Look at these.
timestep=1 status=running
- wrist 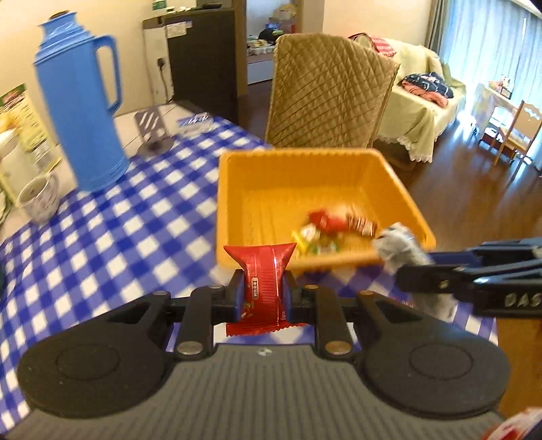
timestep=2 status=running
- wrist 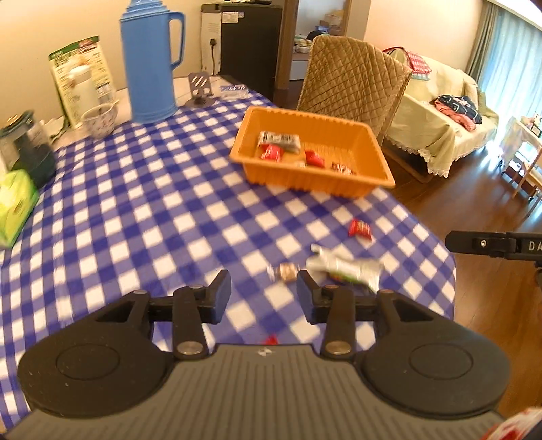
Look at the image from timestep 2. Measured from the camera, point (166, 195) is 40.6 cm away.
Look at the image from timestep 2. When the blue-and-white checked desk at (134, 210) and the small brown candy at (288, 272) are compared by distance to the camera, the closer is the small brown candy.
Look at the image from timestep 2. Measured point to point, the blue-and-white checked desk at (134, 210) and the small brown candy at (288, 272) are 26.3 cm apart.
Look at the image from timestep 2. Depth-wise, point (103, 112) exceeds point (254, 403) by 48.5 cm.
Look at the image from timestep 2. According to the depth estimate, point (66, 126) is 56.7 cm from the camera.
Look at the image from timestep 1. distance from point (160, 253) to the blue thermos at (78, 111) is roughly 29.3 cm
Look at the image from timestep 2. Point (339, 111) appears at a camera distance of 92.3 cm.
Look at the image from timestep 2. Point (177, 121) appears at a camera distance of 58.6 cm.
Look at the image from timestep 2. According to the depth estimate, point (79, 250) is 31.4 cm from the camera.
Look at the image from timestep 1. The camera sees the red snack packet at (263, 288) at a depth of 14.1 cm.
